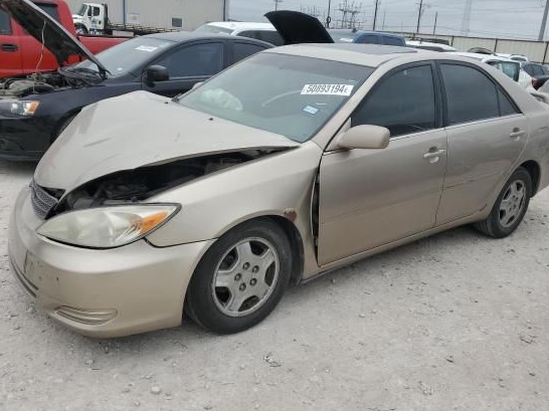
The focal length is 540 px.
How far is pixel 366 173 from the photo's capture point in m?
3.27

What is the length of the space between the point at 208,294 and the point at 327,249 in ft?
2.72

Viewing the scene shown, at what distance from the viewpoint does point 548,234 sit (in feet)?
16.2

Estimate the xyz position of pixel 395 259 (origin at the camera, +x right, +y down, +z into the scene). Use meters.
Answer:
(0.93, 0.42, 4.11)

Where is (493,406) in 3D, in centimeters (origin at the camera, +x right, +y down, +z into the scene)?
(106, 97, 258)

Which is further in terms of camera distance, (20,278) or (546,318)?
(546,318)

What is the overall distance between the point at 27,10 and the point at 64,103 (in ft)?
2.99

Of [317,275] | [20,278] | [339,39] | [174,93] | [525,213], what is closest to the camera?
[20,278]

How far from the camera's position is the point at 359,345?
300 centimetres

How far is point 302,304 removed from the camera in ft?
11.0

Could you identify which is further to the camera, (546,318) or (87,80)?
(87,80)

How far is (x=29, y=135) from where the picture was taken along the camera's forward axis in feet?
17.3

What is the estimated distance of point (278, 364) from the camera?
279 cm

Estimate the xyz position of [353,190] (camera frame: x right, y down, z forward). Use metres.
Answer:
(0.48, -0.09, 3.22)

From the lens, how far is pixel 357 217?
10.8 ft

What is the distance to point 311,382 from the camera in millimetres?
2666

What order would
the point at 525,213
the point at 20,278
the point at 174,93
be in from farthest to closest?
the point at 174,93 → the point at 525,213 → the point at 20,278

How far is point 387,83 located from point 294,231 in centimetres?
121

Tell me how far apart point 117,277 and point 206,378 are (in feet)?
2.20

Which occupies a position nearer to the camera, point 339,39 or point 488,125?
point 488,125

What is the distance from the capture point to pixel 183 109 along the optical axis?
363 centimetres

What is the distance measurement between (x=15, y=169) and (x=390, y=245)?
417 cm

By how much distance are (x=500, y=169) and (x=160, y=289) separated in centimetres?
297
